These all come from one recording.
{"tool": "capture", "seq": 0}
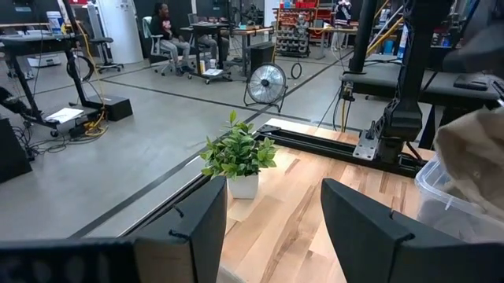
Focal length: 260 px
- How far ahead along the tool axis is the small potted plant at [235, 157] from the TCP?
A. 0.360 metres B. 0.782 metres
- A
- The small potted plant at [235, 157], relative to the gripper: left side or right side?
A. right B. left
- B
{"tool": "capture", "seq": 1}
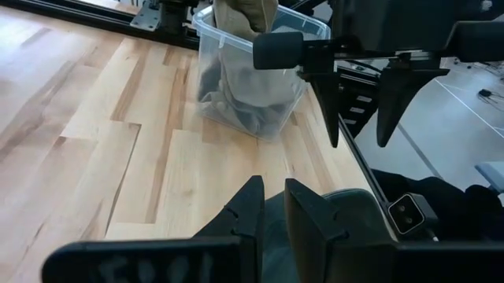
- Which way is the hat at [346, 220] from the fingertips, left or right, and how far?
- 0.015 metres to the right
